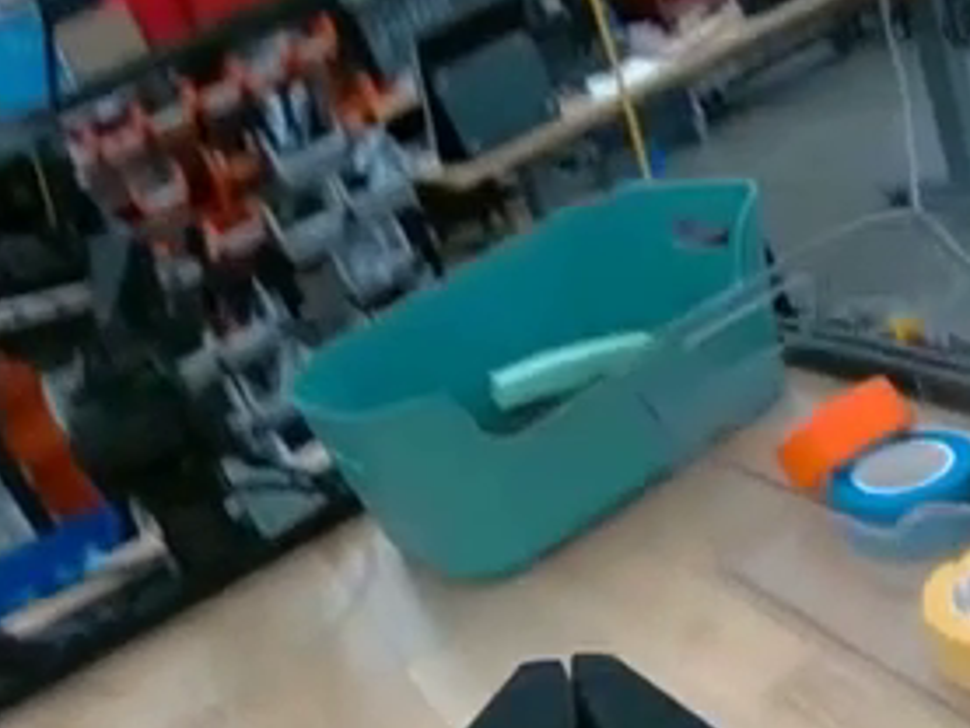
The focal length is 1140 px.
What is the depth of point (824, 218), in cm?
337.4
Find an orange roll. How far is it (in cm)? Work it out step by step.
Location: (845, 425)
Edges: (783, 472), (899, 388)
Size in the image = sqrt((899 - 783)^2 + (472 - 388)^2) = 143 px
Physical size ≈ 6.3 cm
Distance = focal length * physical size / size in the image = 1140 * 6.3 / 143 = 50.2 cm
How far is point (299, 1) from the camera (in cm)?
223.5
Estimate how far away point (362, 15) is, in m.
2.388
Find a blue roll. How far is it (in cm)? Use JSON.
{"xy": [908, 474], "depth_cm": 49.0}
